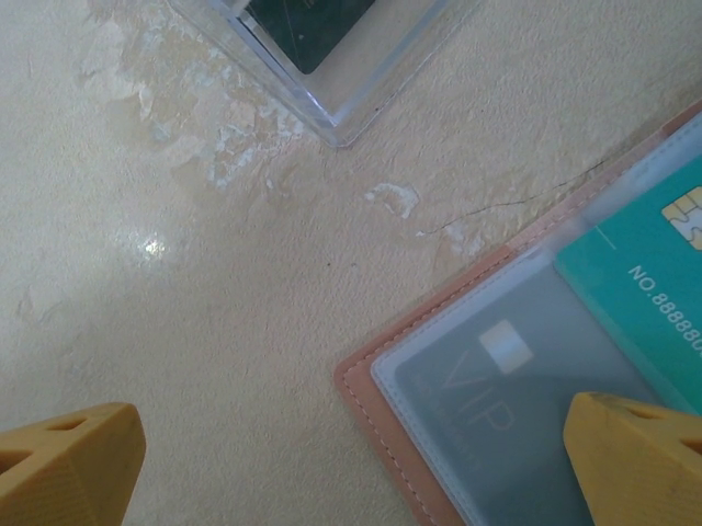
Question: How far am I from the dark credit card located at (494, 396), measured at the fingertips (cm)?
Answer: 3.7 cm.

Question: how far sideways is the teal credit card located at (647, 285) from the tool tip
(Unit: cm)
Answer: 6.4 cm right.

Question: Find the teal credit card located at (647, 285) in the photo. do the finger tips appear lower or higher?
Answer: Lower.

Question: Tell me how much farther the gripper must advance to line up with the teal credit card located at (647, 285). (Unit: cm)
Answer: 1.1 cm.

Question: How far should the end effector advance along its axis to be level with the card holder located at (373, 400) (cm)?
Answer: 1.8 cm.

